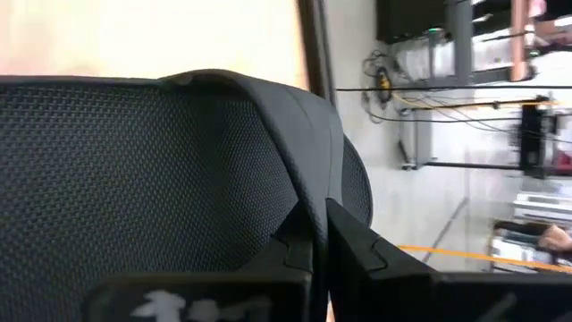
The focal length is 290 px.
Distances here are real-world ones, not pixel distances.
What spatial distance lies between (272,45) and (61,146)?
0.194 meters

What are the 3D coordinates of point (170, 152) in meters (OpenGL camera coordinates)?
(-0.048, 0.004, -0.120)

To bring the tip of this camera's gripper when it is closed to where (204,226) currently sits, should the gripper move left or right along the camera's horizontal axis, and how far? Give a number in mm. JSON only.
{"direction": "left", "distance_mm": 47}

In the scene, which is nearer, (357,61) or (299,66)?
(299,66)

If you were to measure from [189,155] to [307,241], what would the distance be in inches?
2.92

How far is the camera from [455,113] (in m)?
2.478

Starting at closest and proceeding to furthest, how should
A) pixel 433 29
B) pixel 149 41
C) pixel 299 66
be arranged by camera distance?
pixel 149 41
pixel 299 66
pixel 433 29

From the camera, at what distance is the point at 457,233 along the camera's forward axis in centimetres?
344.2

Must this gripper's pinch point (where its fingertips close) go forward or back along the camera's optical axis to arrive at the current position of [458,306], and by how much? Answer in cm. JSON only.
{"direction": "back", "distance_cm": 7.3}

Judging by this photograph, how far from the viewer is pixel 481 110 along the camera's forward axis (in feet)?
7.434

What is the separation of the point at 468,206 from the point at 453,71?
218.1 centimetres

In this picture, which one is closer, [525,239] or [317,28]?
[317,28]

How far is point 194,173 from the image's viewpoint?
12.6 centimetres

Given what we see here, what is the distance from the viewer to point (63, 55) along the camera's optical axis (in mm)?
148

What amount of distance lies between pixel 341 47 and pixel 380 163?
901mm

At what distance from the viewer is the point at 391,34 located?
6.893ft

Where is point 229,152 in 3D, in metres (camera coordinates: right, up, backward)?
(-0.026, 0.005, -0.134)

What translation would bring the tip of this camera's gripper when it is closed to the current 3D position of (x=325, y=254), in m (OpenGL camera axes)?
(0.000, -0.007, 0.028)

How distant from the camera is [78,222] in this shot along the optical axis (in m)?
0.104

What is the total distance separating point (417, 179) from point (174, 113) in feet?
9.469

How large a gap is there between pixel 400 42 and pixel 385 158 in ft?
2.932

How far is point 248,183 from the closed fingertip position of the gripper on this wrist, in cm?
4.3

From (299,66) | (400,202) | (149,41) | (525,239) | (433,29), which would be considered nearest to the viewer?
(149,41)

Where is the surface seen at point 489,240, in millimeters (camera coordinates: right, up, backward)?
(2723, -1034, -3858)

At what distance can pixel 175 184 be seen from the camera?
0.399 feet

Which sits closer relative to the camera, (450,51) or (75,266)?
(75,266)

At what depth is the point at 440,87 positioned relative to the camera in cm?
219.6
